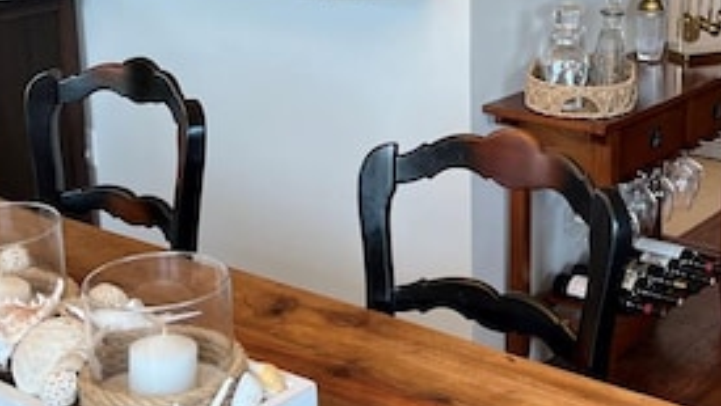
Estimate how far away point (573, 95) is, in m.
2.77
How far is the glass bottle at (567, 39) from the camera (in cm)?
285.4
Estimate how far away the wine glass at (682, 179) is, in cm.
312.1
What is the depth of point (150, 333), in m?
1.25
